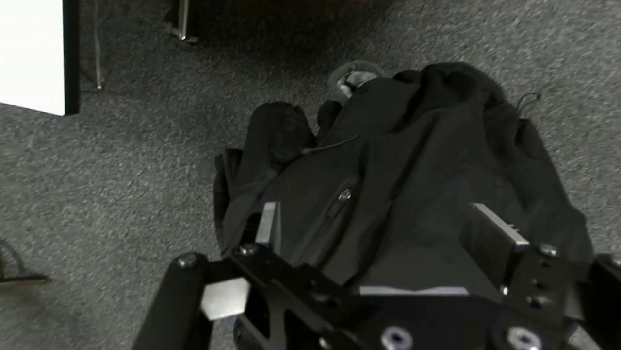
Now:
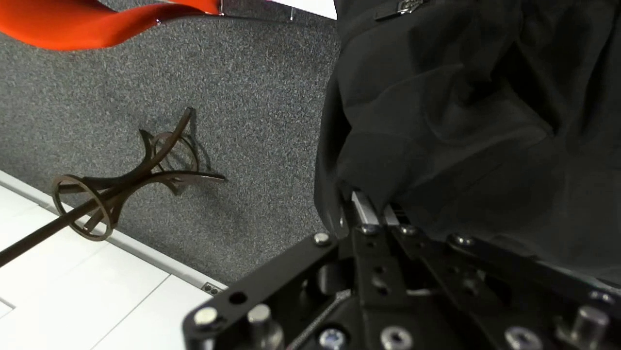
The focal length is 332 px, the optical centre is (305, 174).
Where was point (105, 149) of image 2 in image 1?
out of view
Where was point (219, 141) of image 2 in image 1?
[30, 233]
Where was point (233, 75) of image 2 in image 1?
[36, 153]
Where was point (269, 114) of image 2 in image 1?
[93, 194]
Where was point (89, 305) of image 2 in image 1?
out of view
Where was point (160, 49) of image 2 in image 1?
out of view
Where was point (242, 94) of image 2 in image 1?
[53, 174]
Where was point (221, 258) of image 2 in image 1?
out of view
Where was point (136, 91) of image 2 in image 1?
out of view
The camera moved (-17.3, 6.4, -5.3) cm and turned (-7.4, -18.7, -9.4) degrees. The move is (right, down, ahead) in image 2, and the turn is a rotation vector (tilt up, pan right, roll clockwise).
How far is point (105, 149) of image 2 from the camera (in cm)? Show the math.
Match in image 1: out of view, so can't triangulate
Depth by eye ≈ 190.6 cm
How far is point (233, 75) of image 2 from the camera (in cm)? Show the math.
Match in image 1: (36, 153)
Lens distortion: small
With the camera's turn undone = (36, 153) rotated by (7.4, 18.7, 9.4) degrees = (187, 87)
Shift in x = 187 - 233 = -46 px
Pixels from centre = 187 - 305 = -118 px
Depth = (focal length × move right - pixels from centre × move ahead) / shift = (332 × (-17.3) - (-118) × (-5.3)) / (-46) = (-5743.6 - 625.4) / (-46) = -6369 / (-46) = 138.5 cm
